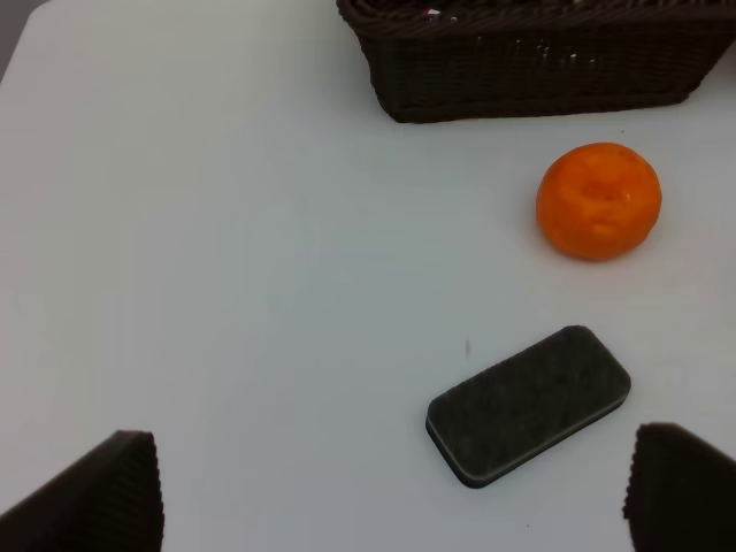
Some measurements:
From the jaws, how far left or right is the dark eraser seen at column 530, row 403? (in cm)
right by 8.3 cm
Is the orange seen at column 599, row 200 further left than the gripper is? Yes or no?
no
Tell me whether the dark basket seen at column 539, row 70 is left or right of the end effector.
right
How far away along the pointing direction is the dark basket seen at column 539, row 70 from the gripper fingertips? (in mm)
about 396 mm
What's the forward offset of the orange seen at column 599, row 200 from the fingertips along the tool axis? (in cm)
about 30.3 cm
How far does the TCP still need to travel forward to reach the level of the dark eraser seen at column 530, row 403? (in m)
about 0.220 m
